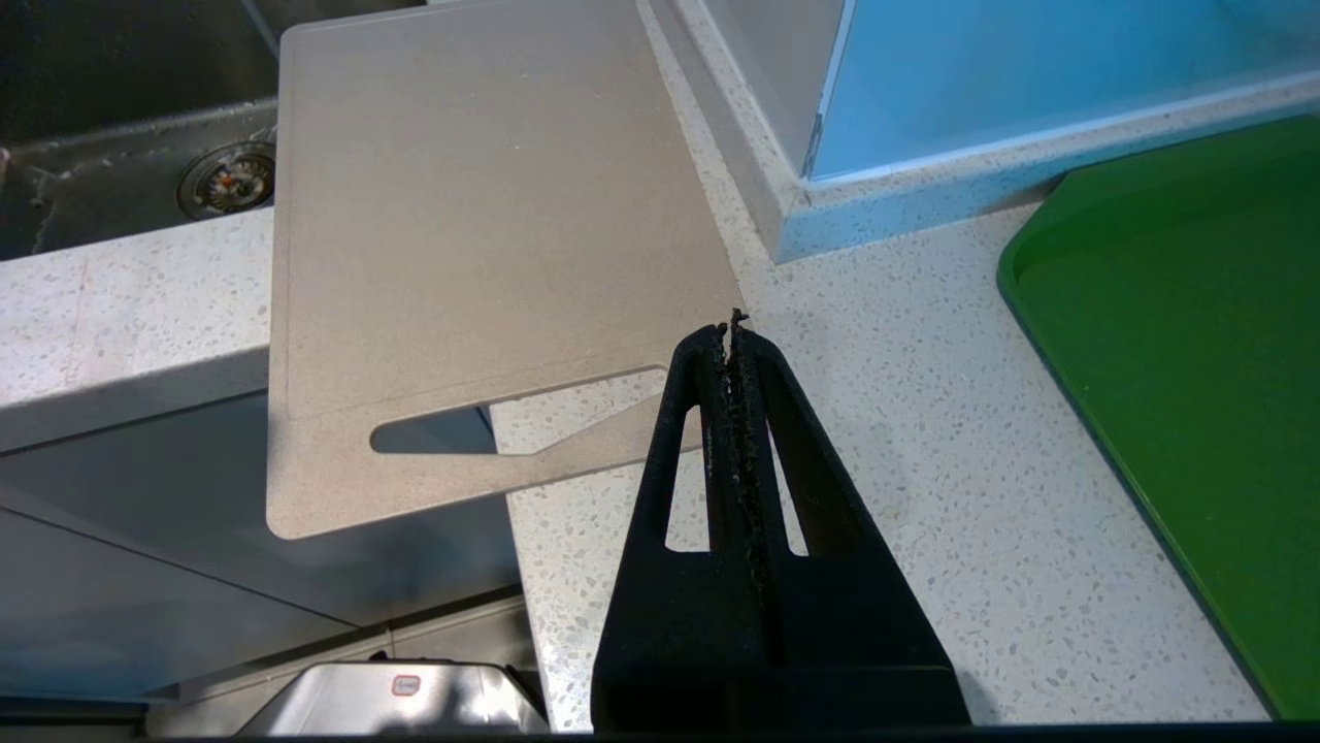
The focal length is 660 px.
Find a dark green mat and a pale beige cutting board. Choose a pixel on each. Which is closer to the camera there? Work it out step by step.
Dark green mat: at (1196, 362), depth ≈ 34.8 cm
Pale beige cutting board: at (474, 227), depth ≈ 38.5 cm
Comparison: 34.8 < 38.5
Closer: dark green mat
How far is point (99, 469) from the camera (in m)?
0.423
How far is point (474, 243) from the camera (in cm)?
37.9
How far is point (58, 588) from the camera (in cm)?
58.2
